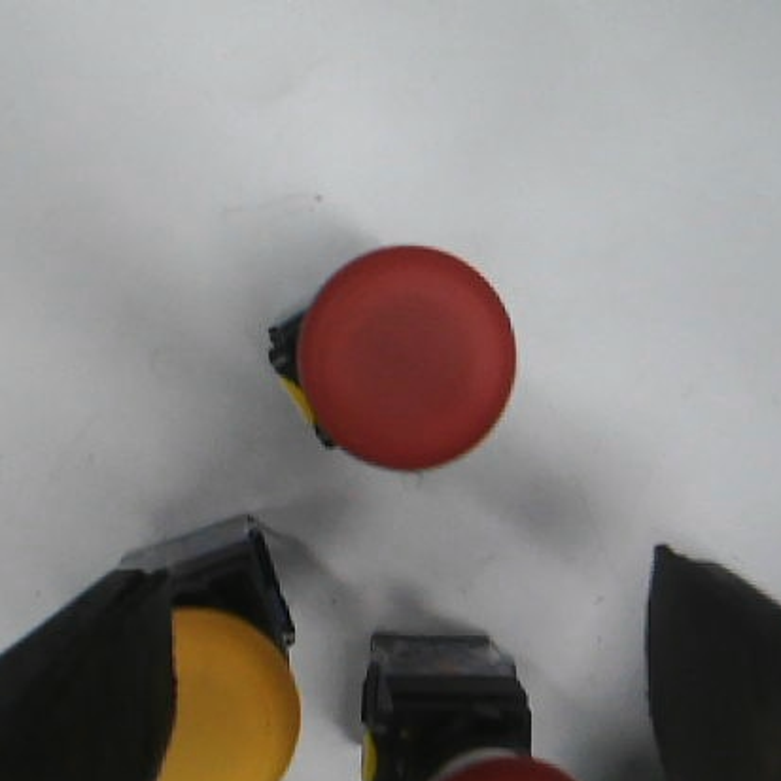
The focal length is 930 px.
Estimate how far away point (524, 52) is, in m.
0.231
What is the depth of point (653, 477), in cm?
24.9
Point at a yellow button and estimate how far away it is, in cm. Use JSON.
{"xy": [233, 738], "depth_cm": 16.0}
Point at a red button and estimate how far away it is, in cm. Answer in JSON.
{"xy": [405, 339], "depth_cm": 16.2}
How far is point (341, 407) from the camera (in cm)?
16.2
